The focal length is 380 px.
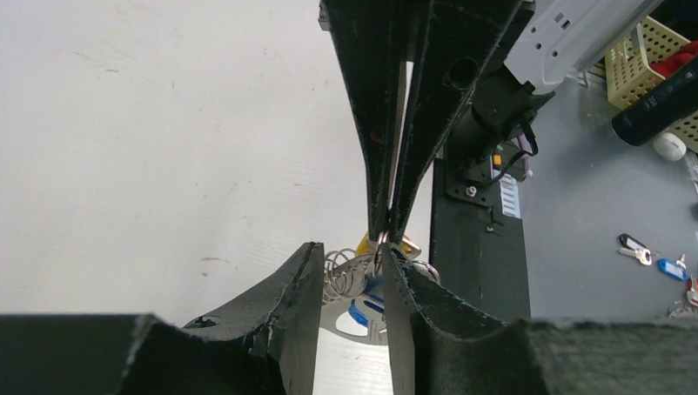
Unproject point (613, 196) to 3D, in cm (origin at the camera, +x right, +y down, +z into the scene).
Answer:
(41.6, -0.2, 58.2)

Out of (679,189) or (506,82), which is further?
(679,189)

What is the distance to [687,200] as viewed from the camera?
0.626 metres

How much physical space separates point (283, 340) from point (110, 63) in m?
0.510

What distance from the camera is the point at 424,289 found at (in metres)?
0.094

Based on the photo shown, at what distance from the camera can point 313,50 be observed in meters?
0.556

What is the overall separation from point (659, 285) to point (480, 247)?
0.286 metres

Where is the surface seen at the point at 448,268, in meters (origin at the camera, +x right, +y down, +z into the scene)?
(0.117, 0.083, 0.441)

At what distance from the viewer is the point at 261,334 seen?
6.1 centimetres

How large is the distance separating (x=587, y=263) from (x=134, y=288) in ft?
1.784

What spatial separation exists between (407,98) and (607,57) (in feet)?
2.783

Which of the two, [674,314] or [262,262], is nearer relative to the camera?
[262,262]

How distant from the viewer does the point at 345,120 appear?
507mm

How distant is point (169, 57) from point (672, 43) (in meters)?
0.929

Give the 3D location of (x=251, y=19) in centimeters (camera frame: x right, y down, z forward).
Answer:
(-14.1, -25.8, 55.2)

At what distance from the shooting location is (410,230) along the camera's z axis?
17.78 inches

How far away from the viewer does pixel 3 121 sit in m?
0.389

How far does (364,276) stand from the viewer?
0.553 ft

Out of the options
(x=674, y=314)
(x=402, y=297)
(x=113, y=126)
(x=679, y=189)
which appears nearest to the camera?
(x=402, y=297)

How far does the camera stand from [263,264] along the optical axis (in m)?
0.387

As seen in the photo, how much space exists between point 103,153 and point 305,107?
0.237 meters

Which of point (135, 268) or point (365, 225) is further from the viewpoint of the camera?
point (365, 225)

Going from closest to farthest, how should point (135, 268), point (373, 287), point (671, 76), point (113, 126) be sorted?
1. point (373, 287)
2. point (135, 268)
3. point (113, 126)
4. point (671, 76)
